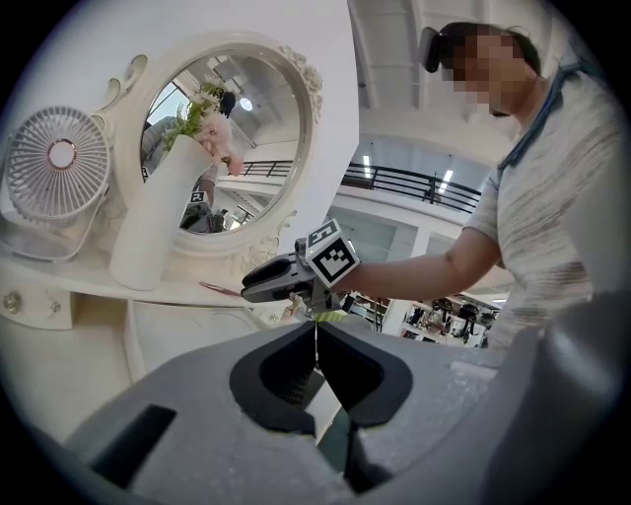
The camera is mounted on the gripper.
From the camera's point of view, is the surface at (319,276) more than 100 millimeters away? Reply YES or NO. YES
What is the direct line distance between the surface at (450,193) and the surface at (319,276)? About 4159 millimeters apart.
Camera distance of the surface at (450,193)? The surface at (450,193) sits about 2654 millimeters away.
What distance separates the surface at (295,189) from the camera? Somewhere near 514 millimeters.
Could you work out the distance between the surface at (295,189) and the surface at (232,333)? It's about 472 millimeters.
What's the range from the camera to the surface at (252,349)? That's 64 millimeters.
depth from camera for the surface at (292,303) Close to 550 millimeters.
